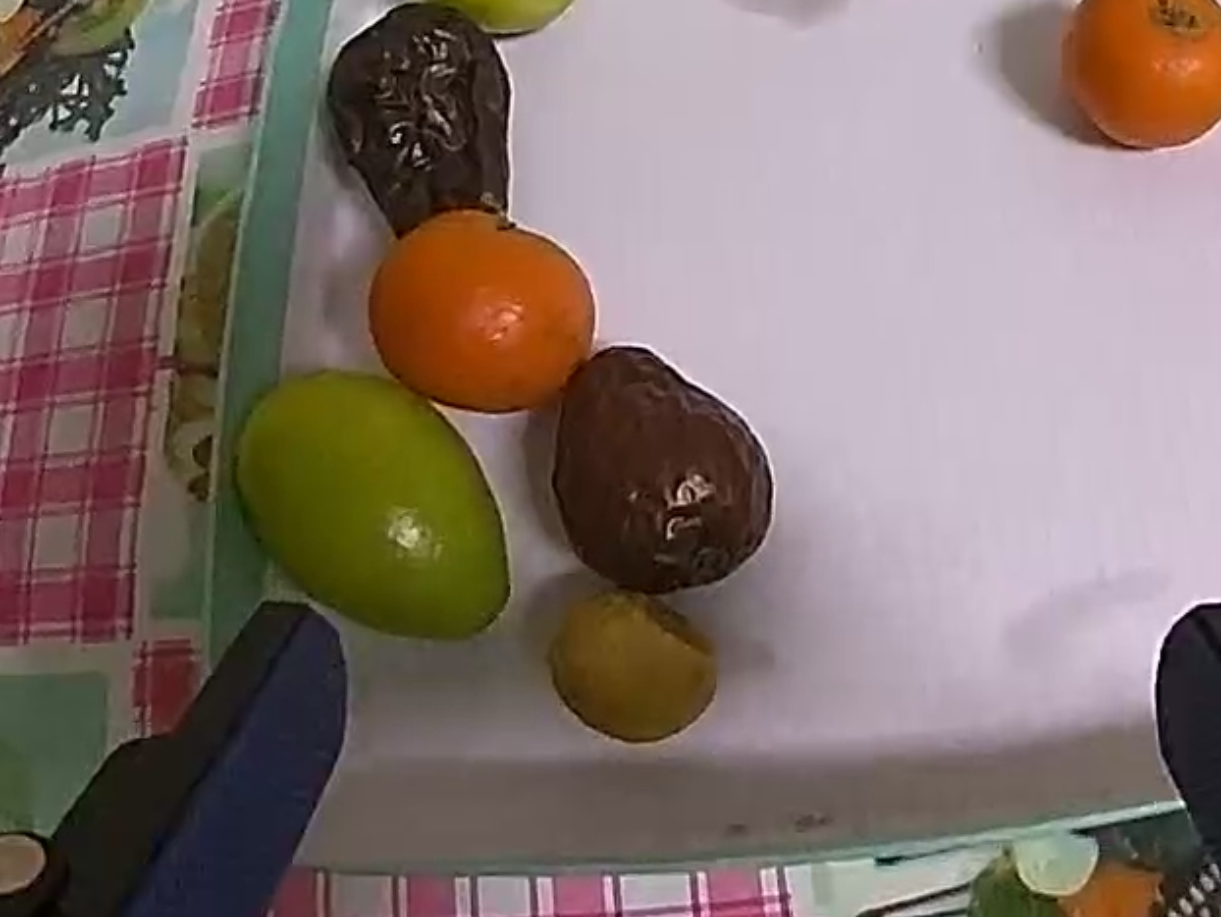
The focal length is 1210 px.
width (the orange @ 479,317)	3.9 cm
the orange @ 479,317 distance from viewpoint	19.8 cm
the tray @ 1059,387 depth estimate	21.4 cm
